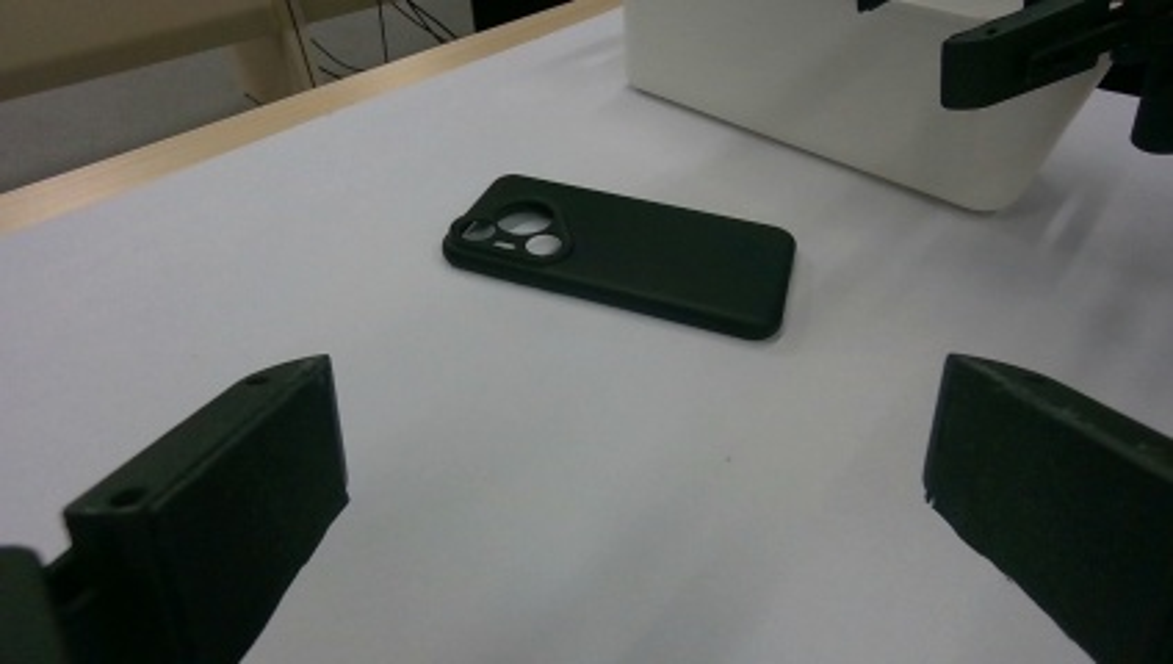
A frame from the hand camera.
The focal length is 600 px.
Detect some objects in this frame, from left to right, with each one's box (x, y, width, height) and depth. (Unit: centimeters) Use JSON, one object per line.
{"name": "black phone case", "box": [443, 174, 351, 166], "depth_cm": 28.0}
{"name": "white plastic bin", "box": [625, 0, 482, 210], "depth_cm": 33.3}

